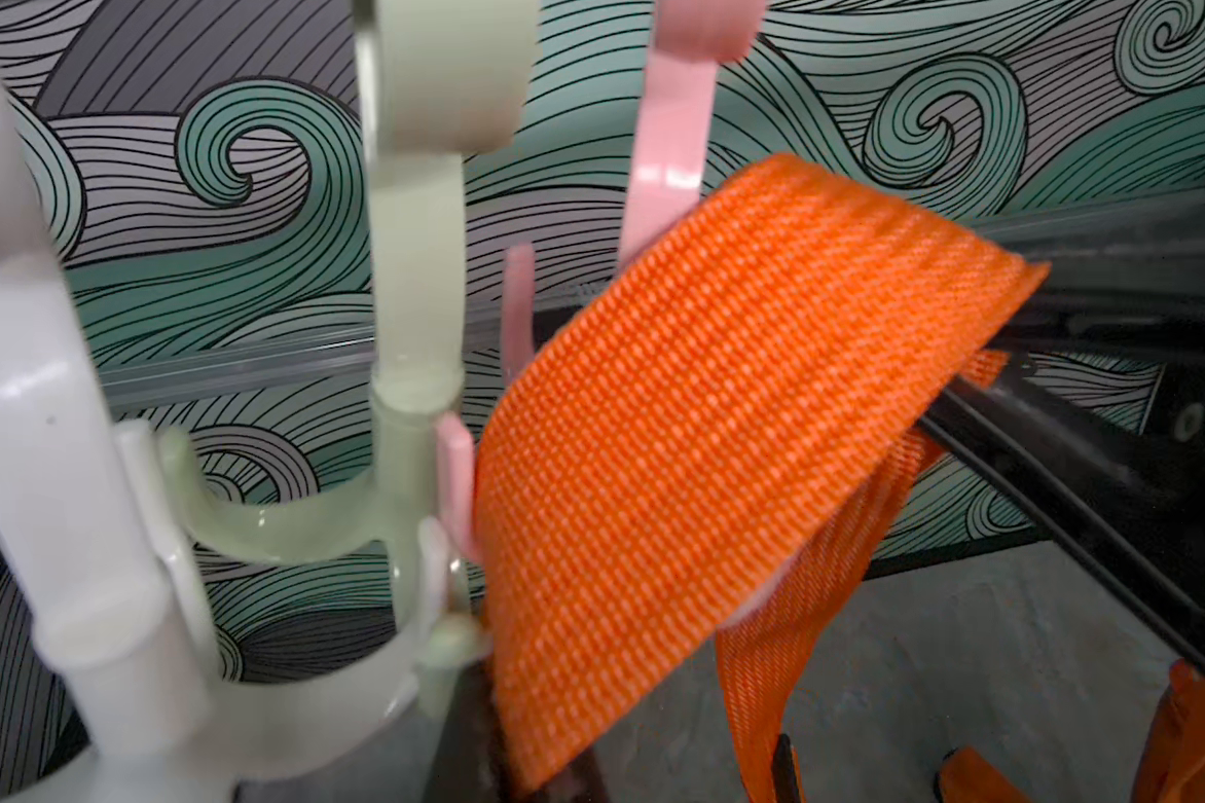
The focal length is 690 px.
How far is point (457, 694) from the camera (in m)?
0.084
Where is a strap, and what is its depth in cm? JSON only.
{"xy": [790, 335], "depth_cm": 8.1}
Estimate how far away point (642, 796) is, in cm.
63.6
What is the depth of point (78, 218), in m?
0.556
